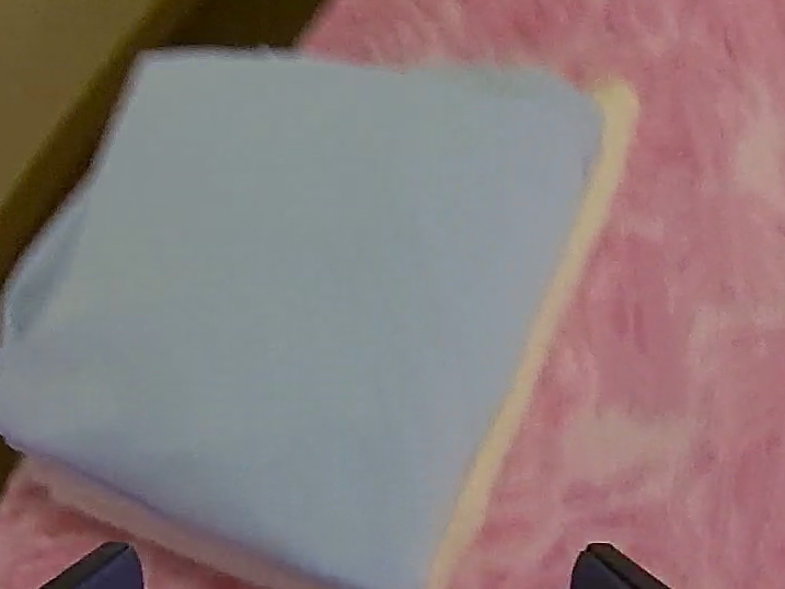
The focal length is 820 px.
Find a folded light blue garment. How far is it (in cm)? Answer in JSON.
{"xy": [312, 310], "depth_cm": 34.4}
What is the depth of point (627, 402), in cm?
39.7
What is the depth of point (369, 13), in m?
0.56
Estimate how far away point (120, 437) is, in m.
0.34
